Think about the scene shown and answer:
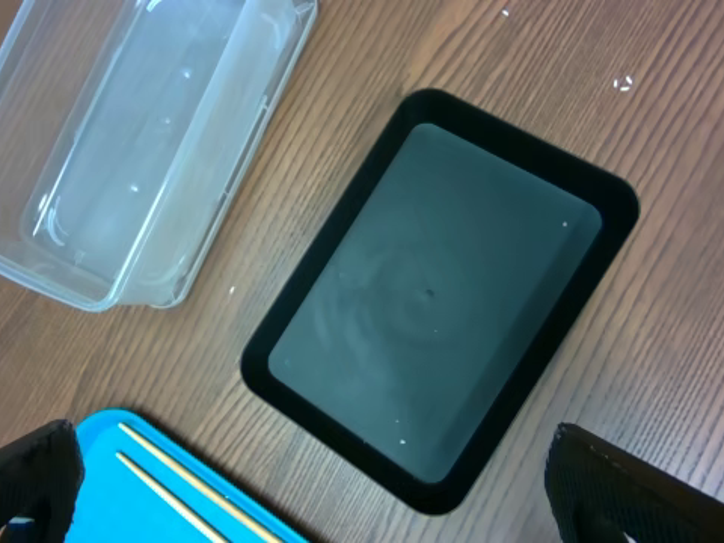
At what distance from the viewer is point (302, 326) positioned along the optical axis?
401 mm

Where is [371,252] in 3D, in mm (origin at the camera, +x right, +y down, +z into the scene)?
(7, -15, 404)

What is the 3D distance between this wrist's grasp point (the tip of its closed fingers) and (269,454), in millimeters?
326

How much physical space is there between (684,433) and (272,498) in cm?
30.5

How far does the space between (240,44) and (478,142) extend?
19.8cm

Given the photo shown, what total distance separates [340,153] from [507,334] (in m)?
0.200

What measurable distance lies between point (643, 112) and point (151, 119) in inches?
16.37

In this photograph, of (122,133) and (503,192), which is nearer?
(503,192)

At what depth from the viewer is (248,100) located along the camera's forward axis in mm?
406

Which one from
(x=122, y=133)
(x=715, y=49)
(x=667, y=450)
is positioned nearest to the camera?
(x=667, y=450)

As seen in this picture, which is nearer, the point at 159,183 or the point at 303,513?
the point at 303,513

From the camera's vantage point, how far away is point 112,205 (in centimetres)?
43.3

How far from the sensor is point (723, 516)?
0.065 m

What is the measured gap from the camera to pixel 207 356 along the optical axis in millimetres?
409

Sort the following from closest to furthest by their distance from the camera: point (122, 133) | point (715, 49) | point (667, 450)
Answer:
point (667, 450), point (715, 49), point (122, 133)

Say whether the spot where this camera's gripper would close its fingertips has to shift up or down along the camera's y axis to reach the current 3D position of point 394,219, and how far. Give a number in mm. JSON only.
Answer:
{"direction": "up", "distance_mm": 77}

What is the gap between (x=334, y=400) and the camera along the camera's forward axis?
15.42 inches

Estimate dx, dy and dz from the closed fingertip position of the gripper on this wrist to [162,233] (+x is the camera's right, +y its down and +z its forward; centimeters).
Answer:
(-13.6, -6.3, 25.1)

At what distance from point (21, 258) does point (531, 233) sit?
0.413m

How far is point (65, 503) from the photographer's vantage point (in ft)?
0.280

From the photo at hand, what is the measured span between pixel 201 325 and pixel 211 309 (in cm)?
1.6

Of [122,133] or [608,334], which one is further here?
[122,133]

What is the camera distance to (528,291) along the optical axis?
0.387 metres

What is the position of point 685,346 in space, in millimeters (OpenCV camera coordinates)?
(230, 53, 373)

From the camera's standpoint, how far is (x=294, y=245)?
41.4 centimetres

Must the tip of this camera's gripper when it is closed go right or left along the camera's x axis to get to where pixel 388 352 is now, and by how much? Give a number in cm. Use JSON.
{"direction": "right", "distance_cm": 3.0}

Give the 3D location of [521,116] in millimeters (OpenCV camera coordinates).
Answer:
(127, -125, 408)
